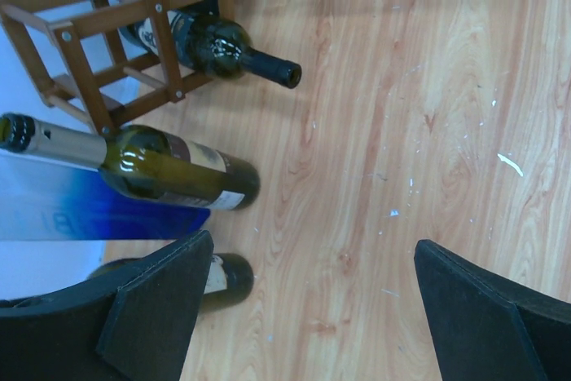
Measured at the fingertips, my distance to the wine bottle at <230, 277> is 0.313m.
